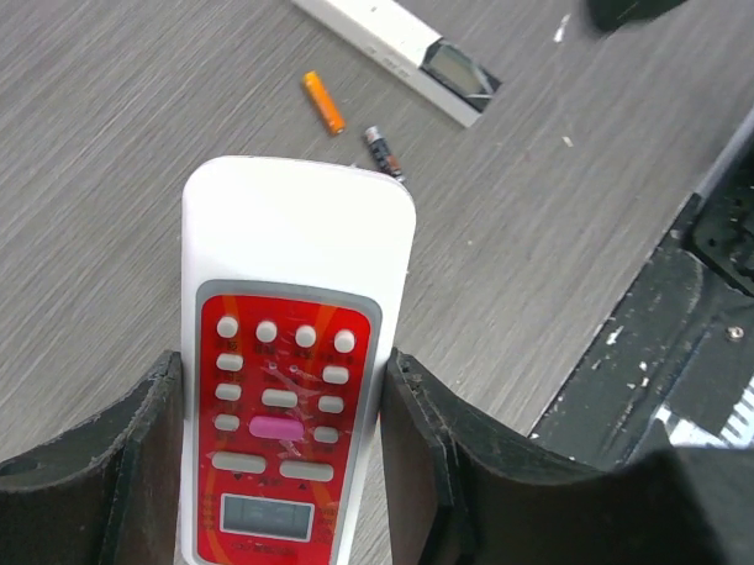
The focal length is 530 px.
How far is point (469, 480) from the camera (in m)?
0.07
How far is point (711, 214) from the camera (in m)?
0.38
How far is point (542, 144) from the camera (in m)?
0.38
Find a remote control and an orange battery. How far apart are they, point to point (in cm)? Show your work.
Remote control: at (294, 235), depth ≈ 12.1 cm
Orange battery: at (322, 101), depth ≈ 34.8 cm
Offset across the image ≈ 11.5 cm
Depth offset = 34.8 - 12.1 = 22.7 cm
Straight-line distance = √(offset across the image² + depth offset²) = √(11.5² + 22.7²) = 25.4 cm
